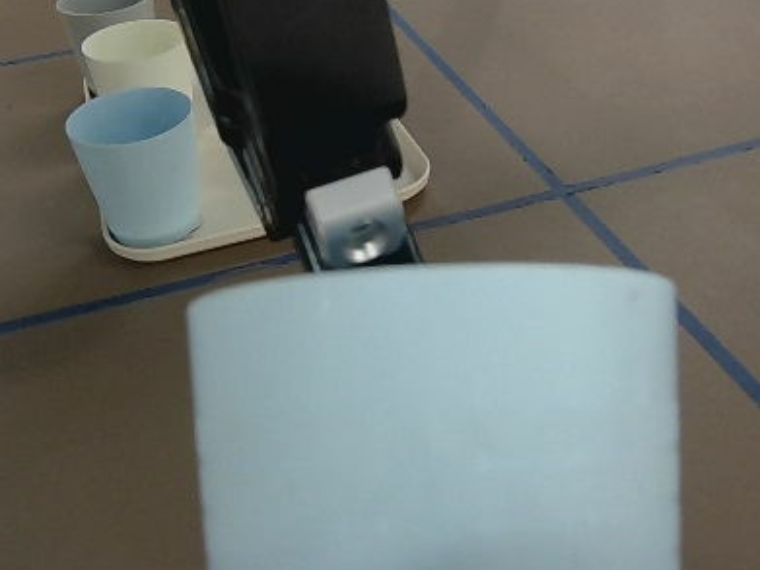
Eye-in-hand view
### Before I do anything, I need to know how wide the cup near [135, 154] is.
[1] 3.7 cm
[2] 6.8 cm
2

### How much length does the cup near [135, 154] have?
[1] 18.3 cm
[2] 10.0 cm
2

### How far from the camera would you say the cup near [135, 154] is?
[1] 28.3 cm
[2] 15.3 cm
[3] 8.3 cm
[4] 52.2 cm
4

